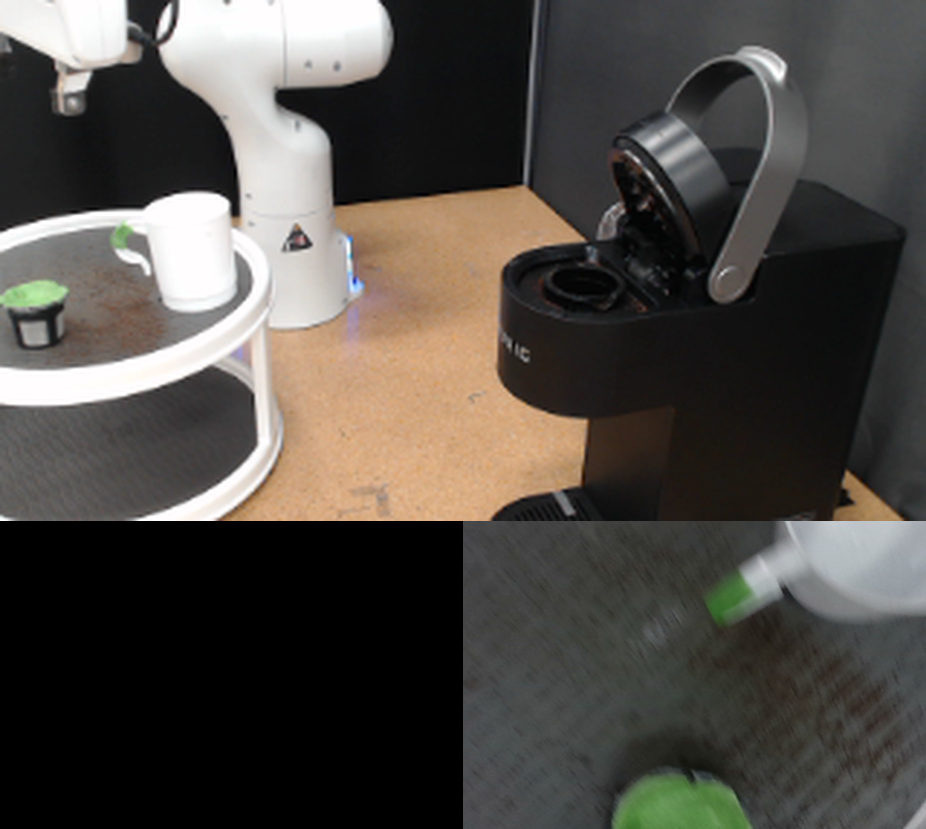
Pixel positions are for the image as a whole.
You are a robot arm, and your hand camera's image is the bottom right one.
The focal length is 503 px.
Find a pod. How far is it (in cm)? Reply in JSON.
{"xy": [681, 826], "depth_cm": 18.0}
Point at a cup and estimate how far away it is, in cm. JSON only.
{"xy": [862, 538], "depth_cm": 20.3}
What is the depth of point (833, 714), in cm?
21.3
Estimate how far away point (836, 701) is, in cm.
21.3
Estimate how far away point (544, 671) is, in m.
0.22
